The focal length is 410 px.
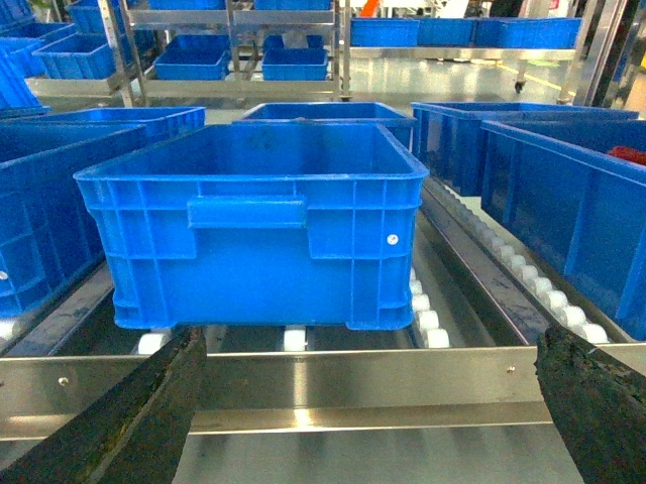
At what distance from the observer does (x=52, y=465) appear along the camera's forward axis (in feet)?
0.199

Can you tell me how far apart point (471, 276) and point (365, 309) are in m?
0.177

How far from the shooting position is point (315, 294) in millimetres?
402

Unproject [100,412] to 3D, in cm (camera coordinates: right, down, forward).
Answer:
(-4.0, 2.9, 7.1)

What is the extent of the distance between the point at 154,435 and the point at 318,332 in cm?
37.8

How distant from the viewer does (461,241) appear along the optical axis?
611 mm

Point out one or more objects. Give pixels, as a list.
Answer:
- rail [303, 383]

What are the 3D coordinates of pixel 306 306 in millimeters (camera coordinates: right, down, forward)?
(-24, 56, 409)

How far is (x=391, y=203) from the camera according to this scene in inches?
14.22

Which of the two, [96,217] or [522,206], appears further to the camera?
[522,206]

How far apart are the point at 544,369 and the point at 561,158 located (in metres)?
0.517

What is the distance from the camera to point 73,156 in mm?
518

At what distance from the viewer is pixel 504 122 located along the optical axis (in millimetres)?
775

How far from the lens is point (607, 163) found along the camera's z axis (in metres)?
0.435

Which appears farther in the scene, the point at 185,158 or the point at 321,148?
the point at 321,148

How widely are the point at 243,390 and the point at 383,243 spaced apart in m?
0.190

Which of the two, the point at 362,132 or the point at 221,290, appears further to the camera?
the point at 362,132

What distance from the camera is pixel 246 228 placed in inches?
14.57
